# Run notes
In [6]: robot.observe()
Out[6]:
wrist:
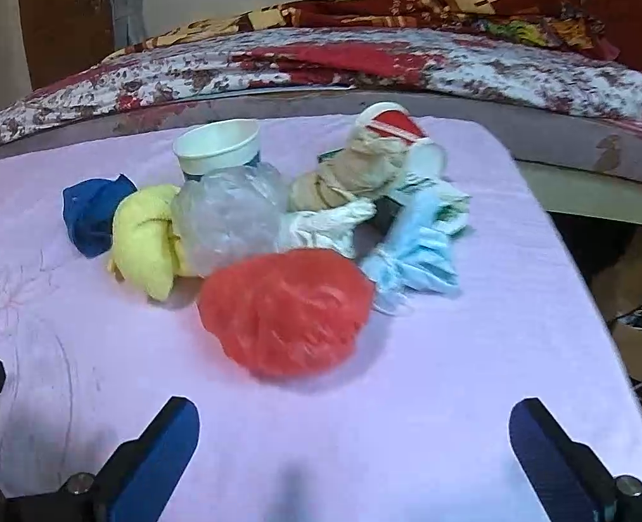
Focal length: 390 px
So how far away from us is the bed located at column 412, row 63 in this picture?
Estimated at 55.7 cm.

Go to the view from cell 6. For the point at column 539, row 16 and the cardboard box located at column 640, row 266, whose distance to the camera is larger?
My answer is the point at column 539, row 16.

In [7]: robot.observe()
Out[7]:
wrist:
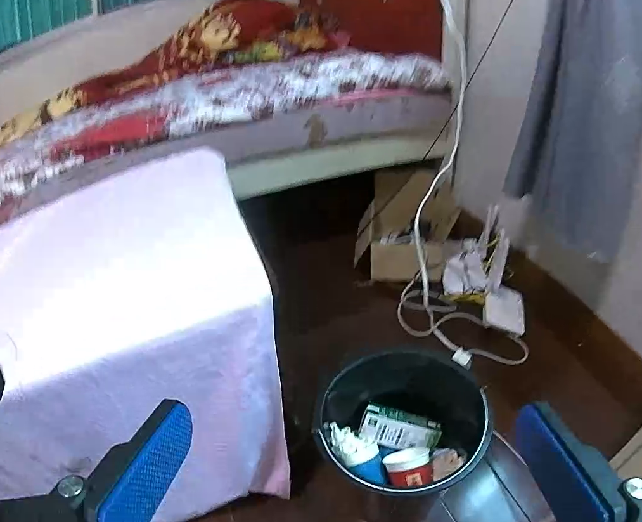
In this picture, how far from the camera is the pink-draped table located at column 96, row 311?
It's 40.4 cm away.

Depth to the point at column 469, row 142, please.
110.5 cm or so.

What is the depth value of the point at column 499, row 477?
It's about 59.6 cm away.

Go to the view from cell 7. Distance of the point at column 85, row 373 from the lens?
Looks like 35.8 cm.

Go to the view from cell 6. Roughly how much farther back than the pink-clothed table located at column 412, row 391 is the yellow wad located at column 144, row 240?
Around 4.3 cm, I think.

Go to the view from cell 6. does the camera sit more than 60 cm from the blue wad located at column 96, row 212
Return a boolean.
false

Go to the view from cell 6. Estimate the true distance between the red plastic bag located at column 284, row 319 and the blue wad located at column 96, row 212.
Estimated: 23.9 cm.

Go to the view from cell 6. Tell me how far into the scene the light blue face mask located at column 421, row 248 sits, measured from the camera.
The depth is 23.9 cm.

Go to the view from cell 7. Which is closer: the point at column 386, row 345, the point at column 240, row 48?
The point at column 386, row 345 is closest.

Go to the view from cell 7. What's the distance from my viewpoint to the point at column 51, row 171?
That's 74.2 cm.

